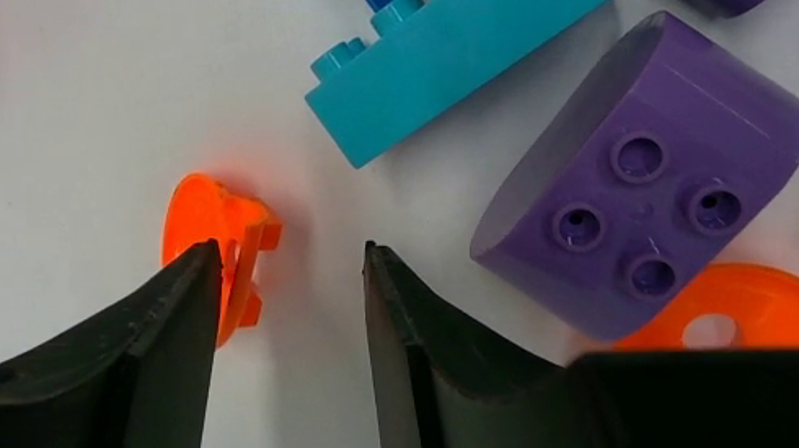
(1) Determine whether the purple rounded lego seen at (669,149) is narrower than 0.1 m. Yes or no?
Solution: yes
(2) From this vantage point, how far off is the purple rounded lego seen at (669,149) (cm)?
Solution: That's 11.0 cm.
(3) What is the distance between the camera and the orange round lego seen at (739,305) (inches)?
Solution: Estimated at 5.6 in.
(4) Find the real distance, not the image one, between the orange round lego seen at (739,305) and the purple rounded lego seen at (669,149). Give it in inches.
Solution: It comes to 2.3 in.
